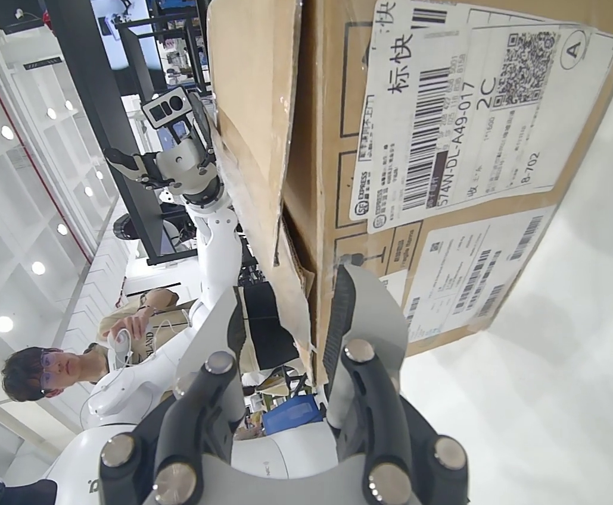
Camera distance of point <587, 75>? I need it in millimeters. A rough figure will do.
~126 mm
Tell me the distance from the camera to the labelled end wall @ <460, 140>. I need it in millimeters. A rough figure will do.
~126 mm
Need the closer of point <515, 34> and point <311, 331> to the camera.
Point <515, 34>
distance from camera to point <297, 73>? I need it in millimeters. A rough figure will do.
~101 mm
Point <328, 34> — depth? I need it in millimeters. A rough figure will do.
~89 mm
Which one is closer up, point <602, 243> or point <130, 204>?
Point <602, 243>
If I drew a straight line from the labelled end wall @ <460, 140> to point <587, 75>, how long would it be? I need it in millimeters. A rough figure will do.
~69 mm
